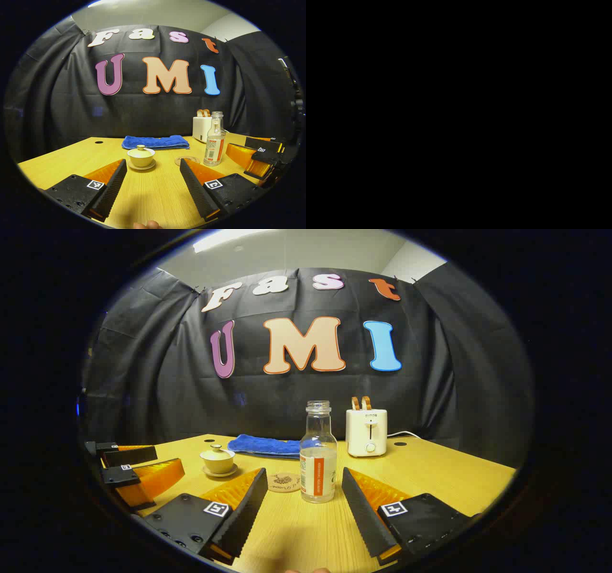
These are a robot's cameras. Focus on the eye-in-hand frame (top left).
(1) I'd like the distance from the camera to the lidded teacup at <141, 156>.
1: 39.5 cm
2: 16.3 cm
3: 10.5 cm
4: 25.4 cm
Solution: 4
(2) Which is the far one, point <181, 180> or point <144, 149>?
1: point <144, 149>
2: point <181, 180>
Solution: 1
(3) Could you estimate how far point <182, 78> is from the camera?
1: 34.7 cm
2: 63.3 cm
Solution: 2
